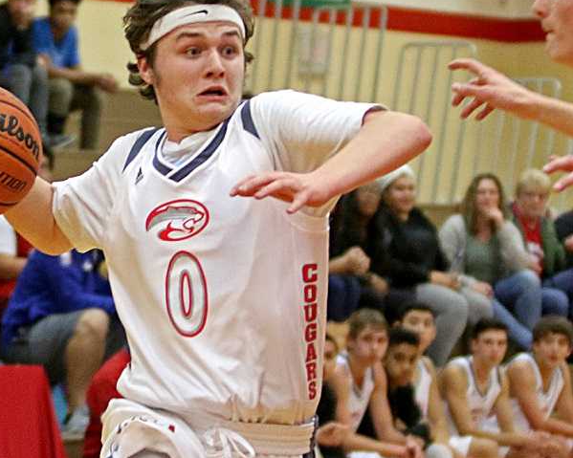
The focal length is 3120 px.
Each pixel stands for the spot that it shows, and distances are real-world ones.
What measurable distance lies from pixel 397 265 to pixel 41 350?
335 cm

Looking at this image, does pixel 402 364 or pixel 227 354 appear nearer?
pixel 227 354

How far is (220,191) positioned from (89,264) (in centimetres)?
1023

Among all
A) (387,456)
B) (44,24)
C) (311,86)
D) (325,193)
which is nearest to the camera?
(325,193)

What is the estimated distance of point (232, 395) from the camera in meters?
7.01

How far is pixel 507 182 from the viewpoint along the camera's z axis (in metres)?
29.4

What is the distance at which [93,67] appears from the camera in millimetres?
24448

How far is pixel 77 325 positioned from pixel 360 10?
1197 cm

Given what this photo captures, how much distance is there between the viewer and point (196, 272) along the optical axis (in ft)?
23.3

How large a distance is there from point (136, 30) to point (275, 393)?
1040 millimetres

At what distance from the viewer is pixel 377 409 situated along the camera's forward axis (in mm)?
17070

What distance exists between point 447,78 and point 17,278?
1243 centimetres

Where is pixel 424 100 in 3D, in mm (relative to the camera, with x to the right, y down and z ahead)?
(1276, -1188, 28894)

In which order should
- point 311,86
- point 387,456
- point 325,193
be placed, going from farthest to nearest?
1. point 311,86
2. point 387,456
3. point 325,193

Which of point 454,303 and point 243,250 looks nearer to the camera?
point 243,250

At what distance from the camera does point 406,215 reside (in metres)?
19.6

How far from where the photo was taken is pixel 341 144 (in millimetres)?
7024

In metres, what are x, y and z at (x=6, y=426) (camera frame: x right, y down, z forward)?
(-1.38, 0.98, 15.41)

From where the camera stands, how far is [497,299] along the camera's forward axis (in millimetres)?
20975

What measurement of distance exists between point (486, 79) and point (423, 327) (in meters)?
10.3

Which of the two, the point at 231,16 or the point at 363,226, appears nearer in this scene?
the point at 231,16

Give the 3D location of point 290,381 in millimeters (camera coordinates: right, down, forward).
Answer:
(9, 353, 7179)

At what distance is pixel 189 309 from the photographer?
7093 millimetres
